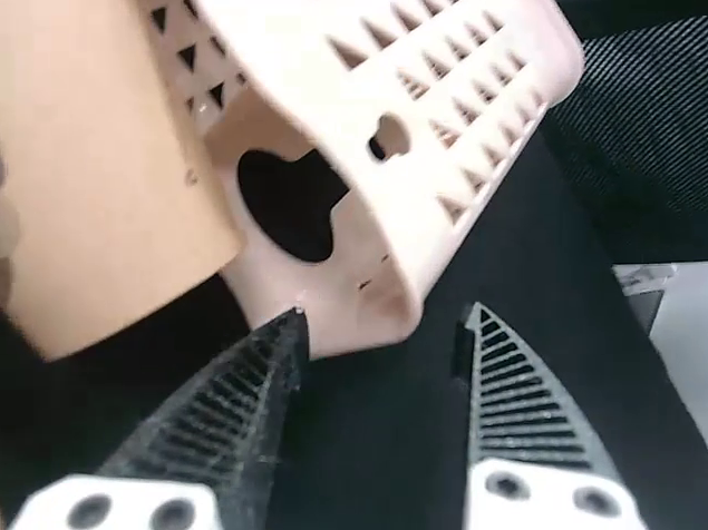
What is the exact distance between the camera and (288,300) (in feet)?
0.59

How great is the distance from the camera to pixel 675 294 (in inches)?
55.34

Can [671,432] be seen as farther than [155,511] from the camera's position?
Yes

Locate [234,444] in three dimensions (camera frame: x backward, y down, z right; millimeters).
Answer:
(-90, 32, -21)

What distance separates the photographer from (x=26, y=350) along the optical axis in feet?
0.43

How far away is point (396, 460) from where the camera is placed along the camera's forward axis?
0.20 meters

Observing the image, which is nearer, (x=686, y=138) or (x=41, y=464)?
(x=41, y=464)

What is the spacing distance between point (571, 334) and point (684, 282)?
139.5cm

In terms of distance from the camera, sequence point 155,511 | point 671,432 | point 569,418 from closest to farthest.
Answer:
point 155,511, point 569,418, point 671,432

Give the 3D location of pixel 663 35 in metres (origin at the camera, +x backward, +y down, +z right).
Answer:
(-0.356, -0.162, 0.218)

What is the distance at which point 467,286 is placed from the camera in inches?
9.38

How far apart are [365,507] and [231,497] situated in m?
0.12

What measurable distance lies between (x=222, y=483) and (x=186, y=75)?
140 millimetres

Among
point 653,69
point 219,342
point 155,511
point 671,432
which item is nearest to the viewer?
point 155,511

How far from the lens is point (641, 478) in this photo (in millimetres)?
286

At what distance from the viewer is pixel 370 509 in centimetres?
18.5

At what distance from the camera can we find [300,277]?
0.610 feet

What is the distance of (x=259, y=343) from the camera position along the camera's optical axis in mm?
118

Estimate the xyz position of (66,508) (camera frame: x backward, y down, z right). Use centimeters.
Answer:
(-7.3, 3.5, -4.1)

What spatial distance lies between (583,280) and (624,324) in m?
0.04

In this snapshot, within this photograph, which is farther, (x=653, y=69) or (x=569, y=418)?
(x=653, y=69)

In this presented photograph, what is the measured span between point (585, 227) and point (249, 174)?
22.4cm

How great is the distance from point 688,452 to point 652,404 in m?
0.05
